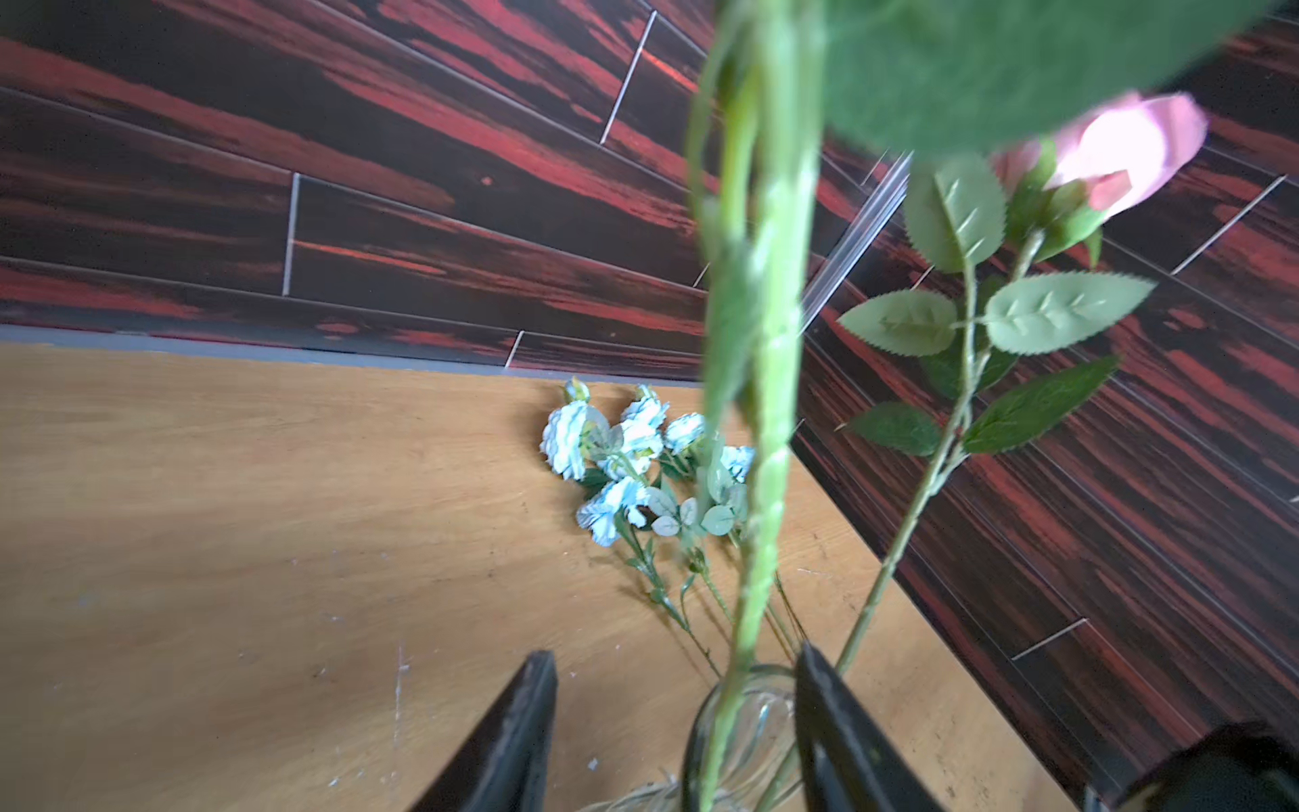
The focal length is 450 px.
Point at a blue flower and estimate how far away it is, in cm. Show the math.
Pixel: (624, 494)
Edges: (592, 533), (645, 488)
Size in pixels = sqrt((645 - 592)**2 + (533 - 488)**2) = 70 px
Physical size ~ 6.5 cm
Distance from the camera = focal length * physical size / size in pixels = 450 * 6.5 / 70 = 41.8 cm
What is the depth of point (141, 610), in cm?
25.3
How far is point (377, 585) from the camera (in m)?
0.32
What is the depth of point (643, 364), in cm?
72.8
